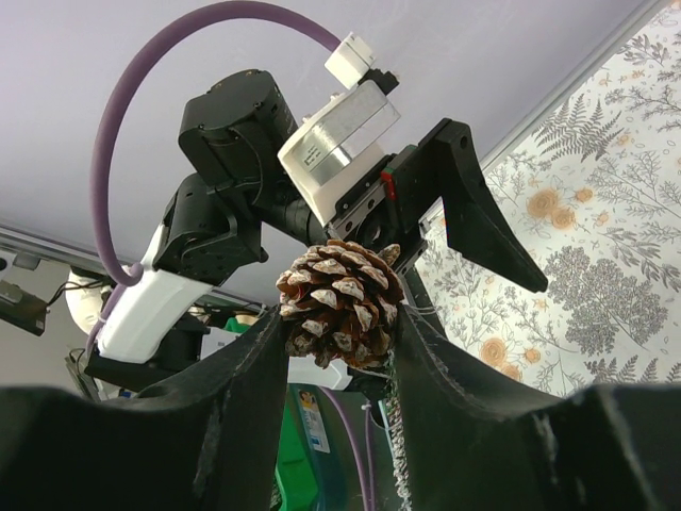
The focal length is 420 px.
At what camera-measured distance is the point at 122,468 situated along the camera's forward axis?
0.130 ft

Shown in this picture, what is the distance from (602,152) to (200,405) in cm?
62.5

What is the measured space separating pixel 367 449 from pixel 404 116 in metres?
0.549

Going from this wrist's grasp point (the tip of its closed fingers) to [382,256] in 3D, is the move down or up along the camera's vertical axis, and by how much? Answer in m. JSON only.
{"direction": "up", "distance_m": 0.021}

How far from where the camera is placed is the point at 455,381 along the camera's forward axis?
3.08 inches

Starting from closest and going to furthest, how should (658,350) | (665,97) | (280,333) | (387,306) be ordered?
(280,333) < (387,306) < (658,350) < (665,97)

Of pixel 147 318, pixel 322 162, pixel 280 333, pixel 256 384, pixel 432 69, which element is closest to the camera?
pixel 256 384

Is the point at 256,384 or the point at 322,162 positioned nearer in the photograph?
the point at 256,384

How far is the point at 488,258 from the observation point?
11.29 inches

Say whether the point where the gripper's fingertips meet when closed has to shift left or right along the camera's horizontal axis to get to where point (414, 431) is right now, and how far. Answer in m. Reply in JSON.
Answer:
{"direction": "right", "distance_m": 0.017}

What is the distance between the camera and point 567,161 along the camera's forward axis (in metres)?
0.579

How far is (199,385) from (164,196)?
68.2 cm

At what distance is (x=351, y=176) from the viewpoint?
23.0 centimetres

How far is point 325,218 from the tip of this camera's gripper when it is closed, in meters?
0.091

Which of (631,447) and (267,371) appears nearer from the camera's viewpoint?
(631,447)

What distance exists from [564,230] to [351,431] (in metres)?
0.464

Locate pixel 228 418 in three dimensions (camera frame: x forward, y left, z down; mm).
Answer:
(63, 18, 24)

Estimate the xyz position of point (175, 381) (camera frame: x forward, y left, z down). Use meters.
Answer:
(0.080, 0.033, 0.023)

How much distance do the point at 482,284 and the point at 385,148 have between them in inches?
11.10

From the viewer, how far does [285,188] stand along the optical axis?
287 millimetres

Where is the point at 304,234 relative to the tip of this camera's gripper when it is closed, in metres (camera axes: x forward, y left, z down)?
(0.133, 0.025, -0.036)

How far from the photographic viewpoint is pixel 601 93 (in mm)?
574

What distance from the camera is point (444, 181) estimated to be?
268 millimetres

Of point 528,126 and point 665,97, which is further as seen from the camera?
point 528,126

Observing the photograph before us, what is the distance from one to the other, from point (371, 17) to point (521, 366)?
50.6 centimetres

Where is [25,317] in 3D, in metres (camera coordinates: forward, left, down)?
(0.604, 0.469, 0.085)

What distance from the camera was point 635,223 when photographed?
48.4 cm
